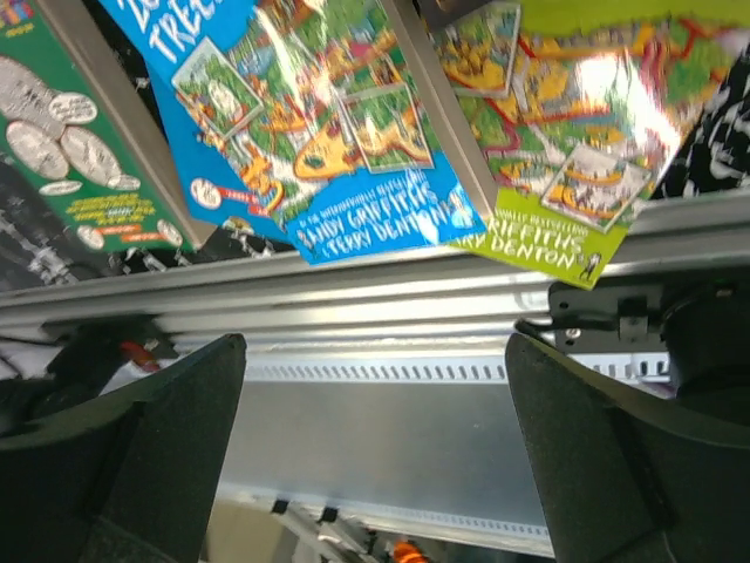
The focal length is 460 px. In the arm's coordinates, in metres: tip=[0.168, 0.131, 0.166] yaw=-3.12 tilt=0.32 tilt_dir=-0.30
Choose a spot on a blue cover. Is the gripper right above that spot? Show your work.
Blue cover: pixel (295, 93)
Going straight down, the gripper lands at: (438, 187)
Error right in the picture ≈ -0.073 m
Error up in the picture ≈ 0.033 m
Picture right, in the arm's axes = (cos(yaw), sin(yaw)) = (cos(-3.12), sin(-3.12)) = (-1.000, -0.022)
Picture up, in the arm's axes = (-sin(yaw), cos(yaw)) = (0.022, -1.000)
Move = error right × picture right + error up × picture up = -0.073 × (-1.000, -0.022) + 0.033 × (0.022, -1.000) = (0.074, -0.031) m
New position = tip + move = (0.168, 0.131) + (0.074, -0.031) = (0.242, 0.100) m
Distance to move = √(0.074² + (-0.031)²) = 0.080 m
Lined up (within 0.02 m)? 0.080 ≥ 0.02, so no
